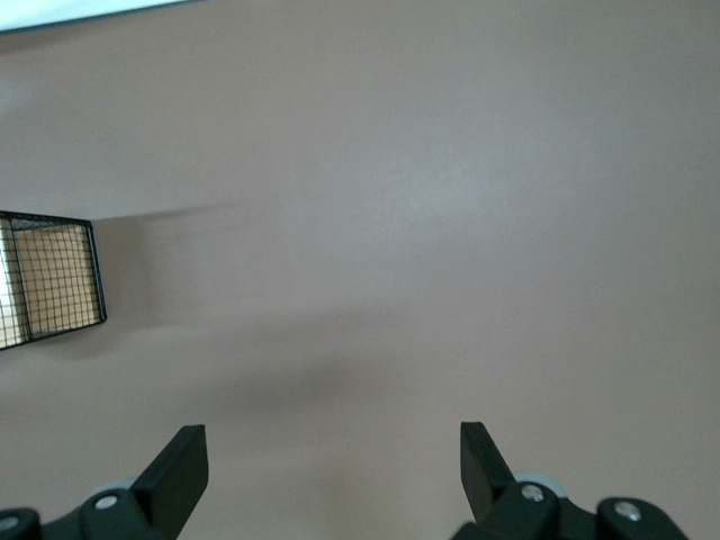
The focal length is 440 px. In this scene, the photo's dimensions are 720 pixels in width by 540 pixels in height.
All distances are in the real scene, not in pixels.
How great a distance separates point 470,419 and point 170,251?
0.521m

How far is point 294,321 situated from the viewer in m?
0.658

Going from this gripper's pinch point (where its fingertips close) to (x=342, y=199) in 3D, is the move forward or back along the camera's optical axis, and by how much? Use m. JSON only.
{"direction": "forward", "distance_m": 0.480}

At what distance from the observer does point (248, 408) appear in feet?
2.200

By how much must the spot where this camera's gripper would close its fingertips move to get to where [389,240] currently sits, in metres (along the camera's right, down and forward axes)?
(0.050, -0.106, 0.480)

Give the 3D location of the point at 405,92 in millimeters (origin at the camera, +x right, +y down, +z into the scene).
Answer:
(62, -260, 630)

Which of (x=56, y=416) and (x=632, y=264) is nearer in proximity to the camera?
(x=632, y=264)

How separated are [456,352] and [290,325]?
0.824 ft

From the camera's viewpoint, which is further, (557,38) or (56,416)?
(56,416)

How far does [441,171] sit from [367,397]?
0.355m

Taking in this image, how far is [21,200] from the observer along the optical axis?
668 millimetres

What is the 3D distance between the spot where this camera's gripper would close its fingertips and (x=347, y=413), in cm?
52.3

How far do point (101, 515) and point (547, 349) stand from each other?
25.18 inches

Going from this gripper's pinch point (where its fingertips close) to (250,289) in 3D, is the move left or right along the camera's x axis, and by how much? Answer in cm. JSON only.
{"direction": "left", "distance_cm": 15.9}

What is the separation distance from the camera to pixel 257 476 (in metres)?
0.676

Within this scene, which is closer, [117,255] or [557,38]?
[557,38]

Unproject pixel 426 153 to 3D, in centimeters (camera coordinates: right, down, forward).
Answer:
(9.3, -17.2, 63.3)

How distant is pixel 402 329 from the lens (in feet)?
2.134

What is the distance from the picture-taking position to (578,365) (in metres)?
0.641

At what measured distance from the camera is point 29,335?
52.5 cm

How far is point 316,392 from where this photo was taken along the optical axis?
66.3 cm

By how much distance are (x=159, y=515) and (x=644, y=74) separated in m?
0.756

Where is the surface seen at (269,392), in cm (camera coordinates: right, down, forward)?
(-14.3, 18.5, 66.7)

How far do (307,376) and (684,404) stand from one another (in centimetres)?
56.1

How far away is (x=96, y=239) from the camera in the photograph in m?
0.666
